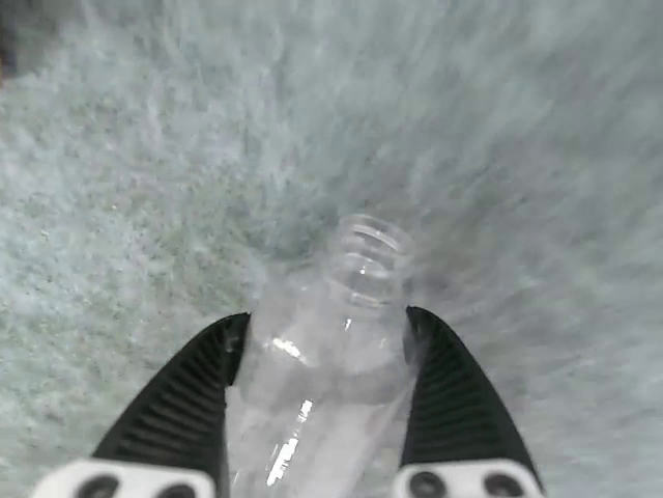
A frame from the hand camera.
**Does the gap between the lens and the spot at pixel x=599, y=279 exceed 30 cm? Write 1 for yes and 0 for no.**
0

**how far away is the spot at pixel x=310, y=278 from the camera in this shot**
13.1 cm

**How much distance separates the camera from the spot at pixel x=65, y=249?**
13.8 cm

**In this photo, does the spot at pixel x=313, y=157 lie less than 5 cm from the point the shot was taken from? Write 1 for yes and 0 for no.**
0

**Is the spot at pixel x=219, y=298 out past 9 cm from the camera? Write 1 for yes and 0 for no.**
1

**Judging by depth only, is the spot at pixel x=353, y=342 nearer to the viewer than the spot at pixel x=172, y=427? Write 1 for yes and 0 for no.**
0

